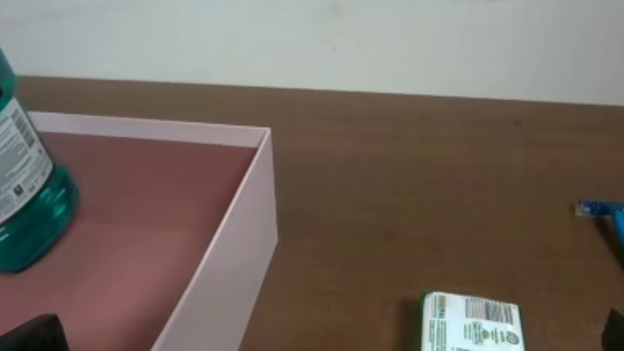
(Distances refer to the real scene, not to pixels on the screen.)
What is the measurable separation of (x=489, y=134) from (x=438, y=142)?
59 millimetres

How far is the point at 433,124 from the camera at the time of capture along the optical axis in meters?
0.56

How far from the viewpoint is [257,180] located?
12.74 inches

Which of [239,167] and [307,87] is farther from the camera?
[307,87]

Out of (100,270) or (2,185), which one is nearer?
(2,185)

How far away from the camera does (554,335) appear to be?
316 millimetres

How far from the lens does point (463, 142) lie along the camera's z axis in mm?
520

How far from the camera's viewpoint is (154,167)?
1.228 feet

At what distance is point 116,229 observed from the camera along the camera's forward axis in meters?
0.41

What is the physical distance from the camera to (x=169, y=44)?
0.64 meters

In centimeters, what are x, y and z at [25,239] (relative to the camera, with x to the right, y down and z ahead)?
(-18.5, 4.1, 34.5)

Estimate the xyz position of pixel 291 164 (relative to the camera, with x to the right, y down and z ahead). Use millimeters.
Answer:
(-19, -11, 489)

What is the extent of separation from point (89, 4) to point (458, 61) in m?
0.44

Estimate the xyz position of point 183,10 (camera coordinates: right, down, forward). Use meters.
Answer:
(-0.150, -0.193, 0.612)

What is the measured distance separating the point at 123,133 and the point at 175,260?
0.314ft

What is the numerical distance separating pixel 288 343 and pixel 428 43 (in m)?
0.40

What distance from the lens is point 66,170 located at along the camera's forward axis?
14.84 inches

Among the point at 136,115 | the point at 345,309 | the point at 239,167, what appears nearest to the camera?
the point at 345,309

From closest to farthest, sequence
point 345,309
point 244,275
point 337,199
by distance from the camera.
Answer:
point 244,275, point 345,309, point 337,199

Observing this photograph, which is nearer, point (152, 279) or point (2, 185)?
point (2, 185)

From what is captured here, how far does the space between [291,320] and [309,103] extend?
12.73 inches

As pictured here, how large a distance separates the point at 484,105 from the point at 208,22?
1.093ft

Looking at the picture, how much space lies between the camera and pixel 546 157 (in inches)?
19.41
